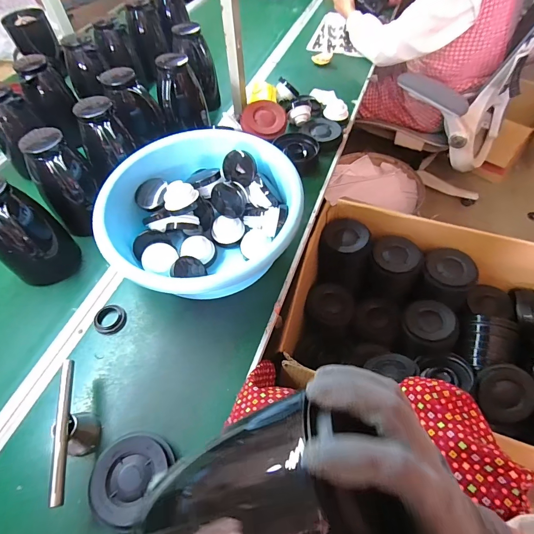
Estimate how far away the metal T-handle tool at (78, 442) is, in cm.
50.3
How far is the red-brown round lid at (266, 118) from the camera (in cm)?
88.2
